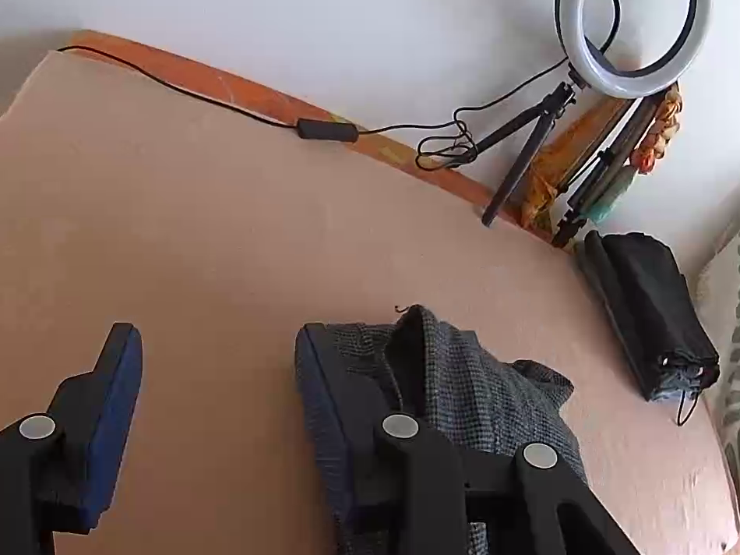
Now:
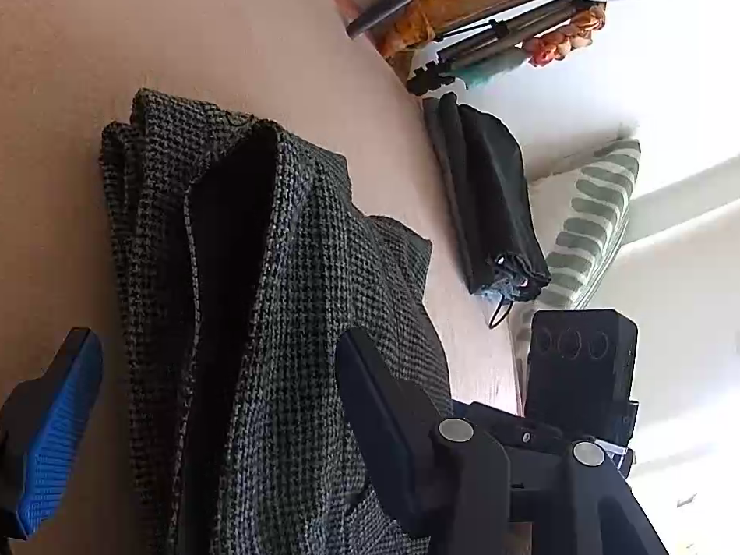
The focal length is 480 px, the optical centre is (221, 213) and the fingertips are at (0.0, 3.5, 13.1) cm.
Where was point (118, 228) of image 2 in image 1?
[314, 423]
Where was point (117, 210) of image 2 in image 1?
[312, 413]
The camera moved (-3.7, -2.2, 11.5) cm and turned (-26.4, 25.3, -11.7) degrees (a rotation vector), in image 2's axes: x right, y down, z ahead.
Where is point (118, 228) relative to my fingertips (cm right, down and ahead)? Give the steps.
Match in image 1: (314, 423)
Lens distortion: too large to triangulate
Depth ≈ 14.1 cm
Right of the camera = (x − centre x) × depth ÷ focal length = (118 − 221) × 14.1 ÷ 480 = -3.0 cm
Down from the camera = (y − centre y) × depth ÷ focal length = (228 − 213) × 14.1 ÷ 480 = 0.4 cm
From the fingertips = (right, down, depth) − fingertips = (-3.0, 0.4, 14.1) − (0.0, 3.5, 13.1) = (-3.0, -3.1, 1.0) cm
If I closed now, would that point be between the fingertips? no
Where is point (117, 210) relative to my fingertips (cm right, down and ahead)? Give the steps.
Match in image 1: (312, 413)
Lens distortion: too large to triangulate
Depth ≈ 14.3 cm
Right of the camera = (x − centre x) × depth ÷ focal length = (117 − 221) × 14.3 ÷ 480 = -3.1 cm
Down from the camera = (y − centre y) × depth ÷ focal length = (210 − 213) × 14.3 ÷ 480 = -0.1 cm
From the fingertips = (right, down, depth) − fingertips = (-3.1, -0.1, 14.3) − (0.0, 3.5, 13.1) = (-3.1, -3.6, 1.2) cm
If I closed now, would that point be between the fingertips? no
